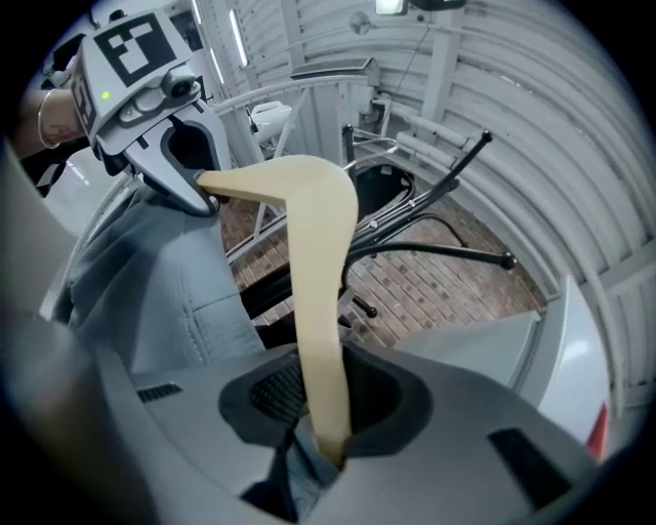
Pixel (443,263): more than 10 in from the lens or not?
yes

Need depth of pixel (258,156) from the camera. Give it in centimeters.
51.8 cm

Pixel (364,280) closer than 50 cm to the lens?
no

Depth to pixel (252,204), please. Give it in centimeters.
103.7 cm

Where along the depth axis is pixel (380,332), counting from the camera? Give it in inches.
25.0 in

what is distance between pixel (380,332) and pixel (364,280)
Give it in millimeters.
257 mm

